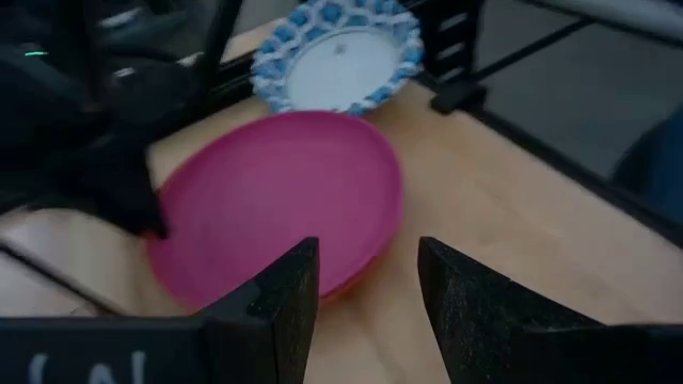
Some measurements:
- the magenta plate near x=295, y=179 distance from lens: 11.8 inches
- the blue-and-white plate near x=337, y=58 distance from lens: 16.5 inches
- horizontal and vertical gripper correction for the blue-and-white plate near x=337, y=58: Left by 0.7 inches, up by 2.7 inches
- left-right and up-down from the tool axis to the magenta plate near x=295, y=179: Left by 2.1 inches, down by 1.4 inches
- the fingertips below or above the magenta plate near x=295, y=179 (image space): Below
